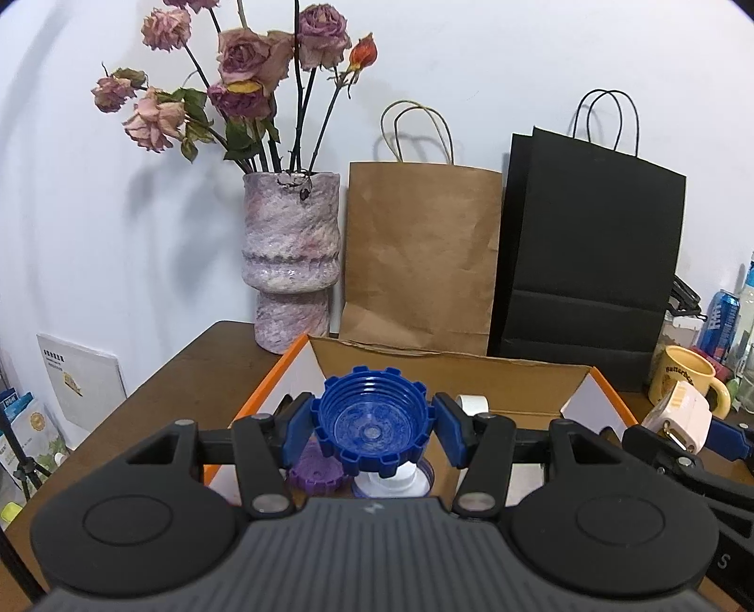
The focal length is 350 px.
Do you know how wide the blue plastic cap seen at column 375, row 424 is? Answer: 1.9 in
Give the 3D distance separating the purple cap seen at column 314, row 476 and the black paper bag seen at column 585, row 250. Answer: 15.4 in
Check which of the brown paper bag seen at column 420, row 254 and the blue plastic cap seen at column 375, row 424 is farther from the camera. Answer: the brown paper bag
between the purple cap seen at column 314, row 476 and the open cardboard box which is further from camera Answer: the open cardboard box
